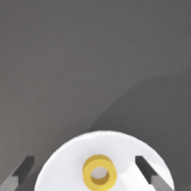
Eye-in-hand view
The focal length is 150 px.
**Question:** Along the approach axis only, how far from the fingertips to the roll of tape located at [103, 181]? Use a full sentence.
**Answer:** The approach depth from the fingertips to the roll of tape located at [103, 181] is about 0.110 m.

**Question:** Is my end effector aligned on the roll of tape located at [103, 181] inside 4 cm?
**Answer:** nope

